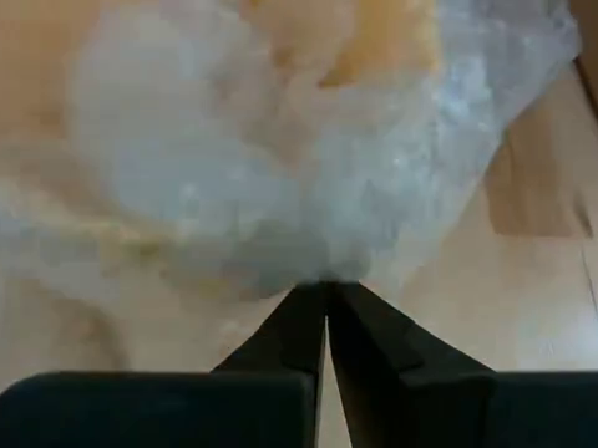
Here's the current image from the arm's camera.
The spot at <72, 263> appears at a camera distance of fourteen centimetres.
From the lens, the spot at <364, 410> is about seven centimetres away.
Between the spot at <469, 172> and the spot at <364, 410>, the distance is thirteen centimetres.
